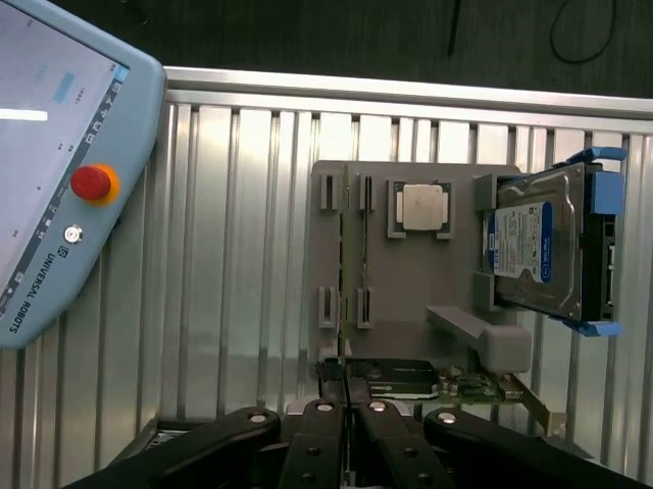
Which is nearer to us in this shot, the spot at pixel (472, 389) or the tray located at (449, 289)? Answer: the spot at pixel (472, 389)
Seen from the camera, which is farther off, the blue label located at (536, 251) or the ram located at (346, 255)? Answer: the ram
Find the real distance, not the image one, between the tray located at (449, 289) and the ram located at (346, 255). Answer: 108 mm
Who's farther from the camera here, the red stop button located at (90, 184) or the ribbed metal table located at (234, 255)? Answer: the ribbed metal table
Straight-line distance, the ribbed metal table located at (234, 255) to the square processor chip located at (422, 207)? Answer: 189 mm
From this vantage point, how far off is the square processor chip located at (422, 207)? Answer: 382 mm
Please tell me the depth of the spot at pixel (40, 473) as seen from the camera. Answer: 392 mm
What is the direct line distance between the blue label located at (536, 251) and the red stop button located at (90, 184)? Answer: 362 mm
